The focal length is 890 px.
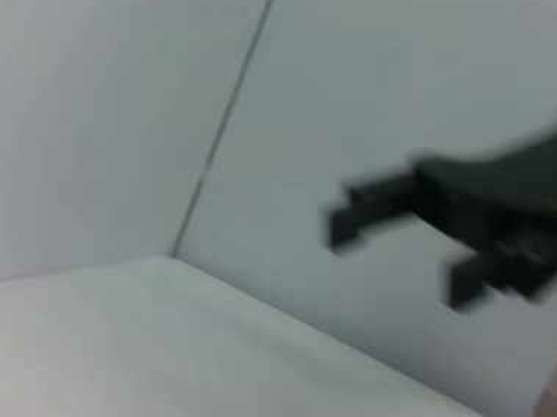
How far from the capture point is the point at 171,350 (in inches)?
26.52

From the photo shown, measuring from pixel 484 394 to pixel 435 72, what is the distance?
305 millimetres

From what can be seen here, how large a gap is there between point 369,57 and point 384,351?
28.8 centimetres

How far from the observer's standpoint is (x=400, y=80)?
87.2 cm

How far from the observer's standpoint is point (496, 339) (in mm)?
846

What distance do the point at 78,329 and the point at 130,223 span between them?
0.202 m

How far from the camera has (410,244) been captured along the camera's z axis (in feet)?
2.857

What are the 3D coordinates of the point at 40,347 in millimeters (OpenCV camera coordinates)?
(-158, 93, 591)

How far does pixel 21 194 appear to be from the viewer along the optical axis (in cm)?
65.7

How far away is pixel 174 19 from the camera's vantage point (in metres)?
0.759

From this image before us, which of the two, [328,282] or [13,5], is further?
[328,282]

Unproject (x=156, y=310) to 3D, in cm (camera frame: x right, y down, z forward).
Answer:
(-10.3, 8.6, 75.1)

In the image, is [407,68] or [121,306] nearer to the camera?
[121,306]

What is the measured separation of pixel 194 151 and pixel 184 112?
0.209 feet

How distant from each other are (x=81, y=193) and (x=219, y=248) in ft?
0.787

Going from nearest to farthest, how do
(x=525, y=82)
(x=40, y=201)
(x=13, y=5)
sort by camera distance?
(x=13, y=5)
(x=40, y=201)
(x=525, y=82)

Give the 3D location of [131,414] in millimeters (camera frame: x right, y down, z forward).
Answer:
(-90, 127, 548)

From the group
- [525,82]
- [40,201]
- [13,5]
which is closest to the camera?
[13,5]

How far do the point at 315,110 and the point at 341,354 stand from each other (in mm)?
247

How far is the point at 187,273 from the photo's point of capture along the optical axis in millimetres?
888

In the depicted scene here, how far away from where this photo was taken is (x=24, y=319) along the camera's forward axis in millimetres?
625

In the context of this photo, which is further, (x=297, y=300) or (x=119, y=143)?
(x=297, y=300)

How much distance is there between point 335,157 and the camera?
2.944 feet
